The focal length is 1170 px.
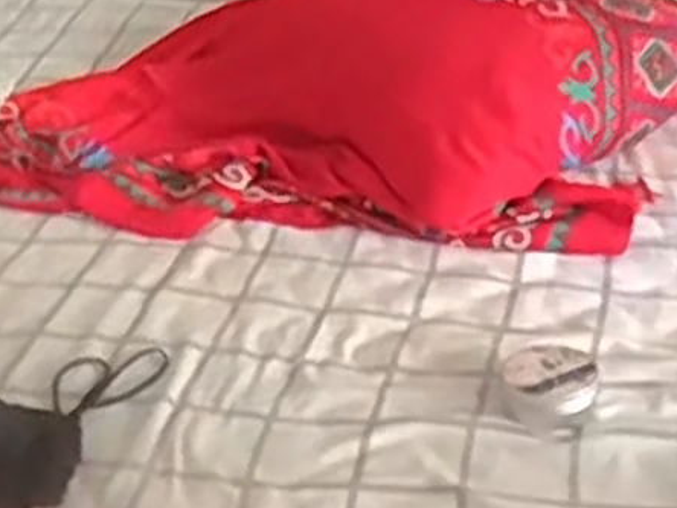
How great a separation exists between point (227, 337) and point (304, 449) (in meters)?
0.143

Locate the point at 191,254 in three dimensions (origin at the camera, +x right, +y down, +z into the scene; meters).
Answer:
(-0.126, 0.001, 1.014)

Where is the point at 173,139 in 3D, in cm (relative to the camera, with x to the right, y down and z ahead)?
(-16.1, -11.1, 116.7)

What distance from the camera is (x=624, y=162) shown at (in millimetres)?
1084

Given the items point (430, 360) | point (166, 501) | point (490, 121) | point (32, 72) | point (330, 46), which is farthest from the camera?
point (32, 72)

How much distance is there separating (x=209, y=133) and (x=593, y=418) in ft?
1.714

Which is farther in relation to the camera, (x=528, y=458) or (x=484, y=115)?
(x=484, y=115)

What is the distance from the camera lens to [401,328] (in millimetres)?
899

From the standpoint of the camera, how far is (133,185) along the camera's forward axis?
3.595 feet

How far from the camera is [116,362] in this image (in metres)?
0.886

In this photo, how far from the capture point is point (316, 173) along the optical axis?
3.478ft

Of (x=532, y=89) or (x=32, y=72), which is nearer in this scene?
(x=532, y=89)

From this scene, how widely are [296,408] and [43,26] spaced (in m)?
0.818

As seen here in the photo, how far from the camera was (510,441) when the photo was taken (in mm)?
776

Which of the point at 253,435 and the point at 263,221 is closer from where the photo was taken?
the point at 253,435

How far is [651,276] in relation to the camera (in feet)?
3.037

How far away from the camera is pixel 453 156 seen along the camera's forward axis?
0.969 meters

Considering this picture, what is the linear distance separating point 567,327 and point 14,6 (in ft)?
3.262

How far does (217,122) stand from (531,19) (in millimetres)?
319

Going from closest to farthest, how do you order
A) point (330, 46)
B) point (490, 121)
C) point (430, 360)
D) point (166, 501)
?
point (166, 501) → point (430, 360) → point (490, 121) → point (330, 46)

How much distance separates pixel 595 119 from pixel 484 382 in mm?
300

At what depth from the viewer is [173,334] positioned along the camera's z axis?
914 millimetres

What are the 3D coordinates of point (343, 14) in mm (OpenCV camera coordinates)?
(6, -232, 1167)
